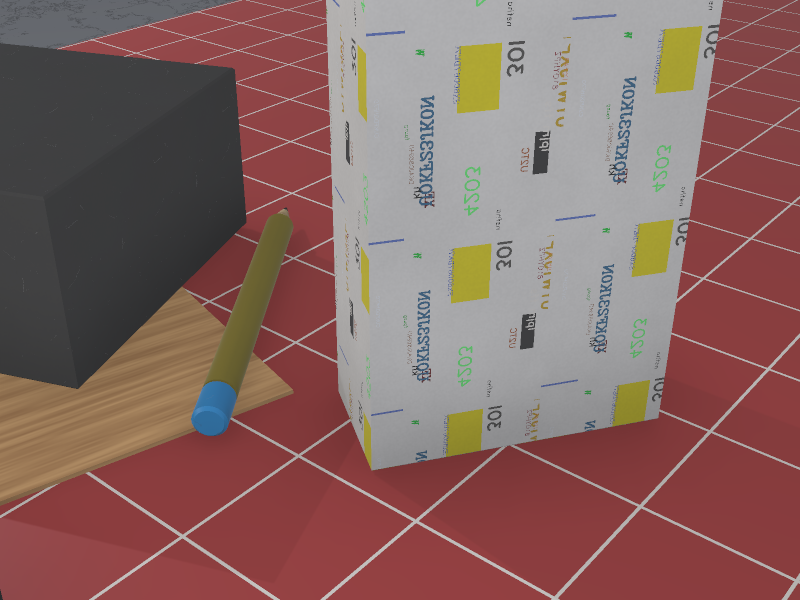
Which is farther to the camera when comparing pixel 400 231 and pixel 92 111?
pixel 92 111

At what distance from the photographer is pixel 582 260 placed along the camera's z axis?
277 mm

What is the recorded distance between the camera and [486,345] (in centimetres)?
28.2

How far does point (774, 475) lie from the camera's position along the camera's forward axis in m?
0.29

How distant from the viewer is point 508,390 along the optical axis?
11.47 inches

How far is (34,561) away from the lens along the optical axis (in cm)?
26.2

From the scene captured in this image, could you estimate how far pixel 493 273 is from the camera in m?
0.27

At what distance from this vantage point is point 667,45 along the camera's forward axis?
253 mm

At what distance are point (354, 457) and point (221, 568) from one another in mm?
54

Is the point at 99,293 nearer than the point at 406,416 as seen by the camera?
No

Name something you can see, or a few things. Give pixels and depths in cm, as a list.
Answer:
- pen (242,329): 33.4 cm

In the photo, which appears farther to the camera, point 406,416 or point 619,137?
point 406,416

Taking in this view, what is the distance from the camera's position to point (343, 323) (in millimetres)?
301

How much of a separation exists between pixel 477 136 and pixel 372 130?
2.6cm

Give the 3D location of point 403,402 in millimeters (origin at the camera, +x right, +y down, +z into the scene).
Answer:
(1, 28, 283)

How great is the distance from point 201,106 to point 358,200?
0.436 feet

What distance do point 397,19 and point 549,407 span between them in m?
0.12

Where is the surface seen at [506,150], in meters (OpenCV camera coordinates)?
(0.026, -0.036, 0.254)
